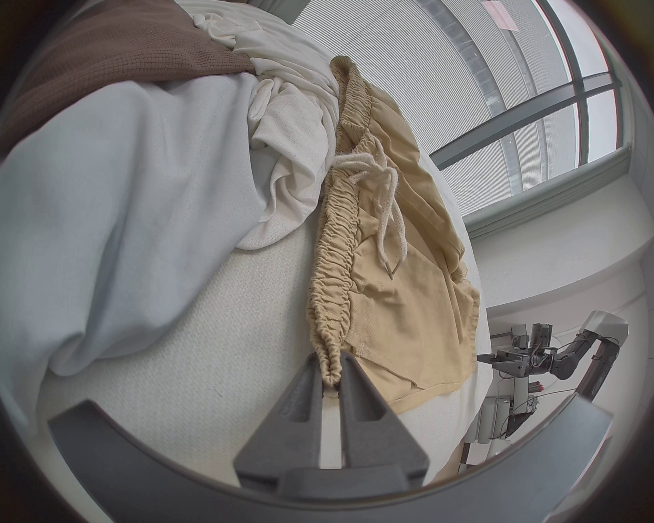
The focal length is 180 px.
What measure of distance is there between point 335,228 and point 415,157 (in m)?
0.126

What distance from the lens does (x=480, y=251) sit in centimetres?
156.7

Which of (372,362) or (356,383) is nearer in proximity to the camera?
(356,383)

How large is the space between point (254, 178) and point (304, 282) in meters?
0.067

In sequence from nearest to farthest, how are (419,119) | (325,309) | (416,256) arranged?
(325,309) < (416,256) < (419,119)

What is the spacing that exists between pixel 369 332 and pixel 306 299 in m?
0.049

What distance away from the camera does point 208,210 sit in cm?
6.2

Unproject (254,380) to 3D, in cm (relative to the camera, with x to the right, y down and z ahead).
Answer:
(-3.4, 5.7, 7.1)

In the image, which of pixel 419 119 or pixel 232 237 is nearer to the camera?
pixel 232 237

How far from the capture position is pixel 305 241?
11.9 cm

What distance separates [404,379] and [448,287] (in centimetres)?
15.8

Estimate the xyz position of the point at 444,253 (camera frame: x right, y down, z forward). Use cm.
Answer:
(15.9, -1.2, 21.0)

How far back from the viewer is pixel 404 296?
149 millimetres

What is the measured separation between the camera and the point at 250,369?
72mm

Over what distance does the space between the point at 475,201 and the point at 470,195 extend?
9.8 centimetres

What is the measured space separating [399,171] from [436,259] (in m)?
0.127

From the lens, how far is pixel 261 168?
85mm

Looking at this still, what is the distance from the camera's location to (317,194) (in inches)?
4.37

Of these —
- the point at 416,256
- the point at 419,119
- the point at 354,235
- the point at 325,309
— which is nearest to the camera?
the point at 325,309

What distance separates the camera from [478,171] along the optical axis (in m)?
1.039

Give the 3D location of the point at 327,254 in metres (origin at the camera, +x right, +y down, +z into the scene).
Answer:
(0.001, -0.004, 0.102)

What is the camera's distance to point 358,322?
0.106 metres

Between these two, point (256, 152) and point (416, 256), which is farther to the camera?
point (416, 256)
